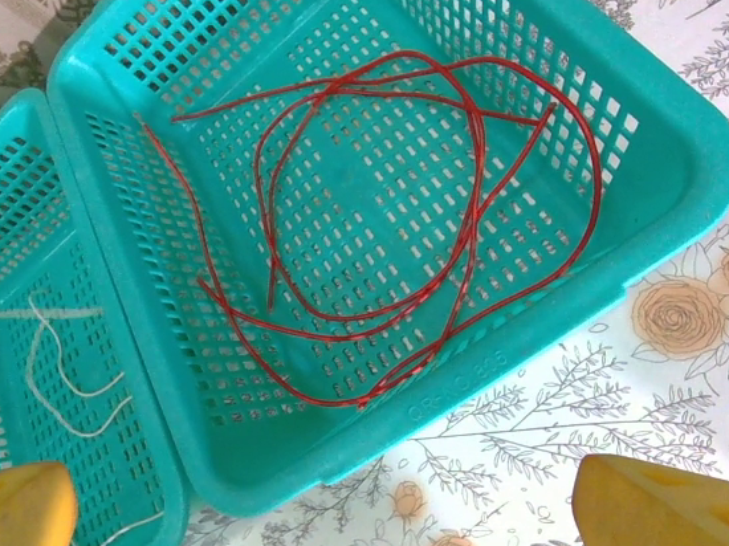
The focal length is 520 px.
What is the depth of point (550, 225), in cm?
29.4
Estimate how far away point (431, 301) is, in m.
0.317
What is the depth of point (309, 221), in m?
0.368
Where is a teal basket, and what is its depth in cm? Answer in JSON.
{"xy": [377, 180], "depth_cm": 35.0}
